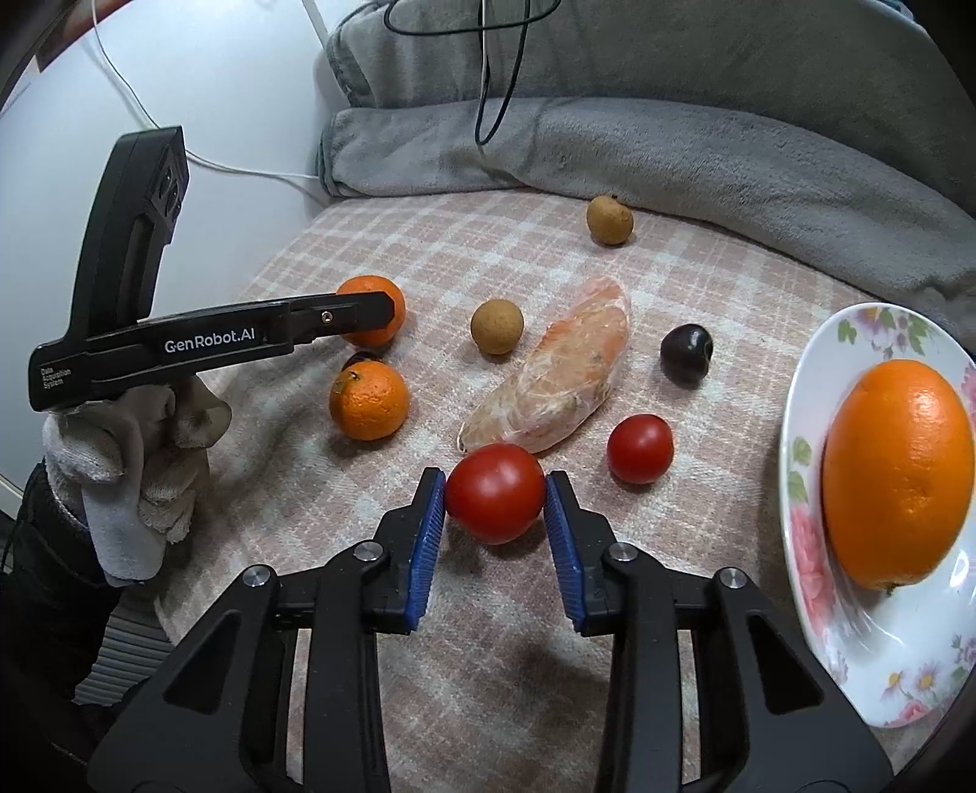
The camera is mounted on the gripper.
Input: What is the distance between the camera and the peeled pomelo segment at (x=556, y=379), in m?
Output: 0.135 m
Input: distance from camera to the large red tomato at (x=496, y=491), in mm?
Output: 108 mm
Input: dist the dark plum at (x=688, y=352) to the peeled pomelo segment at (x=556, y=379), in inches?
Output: 2.2 in
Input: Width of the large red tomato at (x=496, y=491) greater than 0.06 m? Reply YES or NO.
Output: NO
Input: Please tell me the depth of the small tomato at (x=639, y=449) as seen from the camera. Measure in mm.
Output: 118 mm
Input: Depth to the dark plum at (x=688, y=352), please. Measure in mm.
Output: 136 mm
